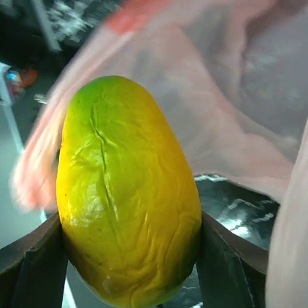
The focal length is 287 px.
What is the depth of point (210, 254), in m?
0.110
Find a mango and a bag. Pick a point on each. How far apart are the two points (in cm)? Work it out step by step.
Mango: at (126, 193), depth ~ 10.6 cm
Bag: at (243, 109), depth ~ 29.0 cm
Difference across the image ~ 13.6 cm
Depth difference = 29.0 - 10.6 = 18.4 cm
Total distance = sqrt(difference across the image**2 + depth difference**2) = sqrt(13.6**2 + 18.4**2) = 22.9 cm
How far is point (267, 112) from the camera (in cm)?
28.0
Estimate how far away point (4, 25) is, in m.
0.352
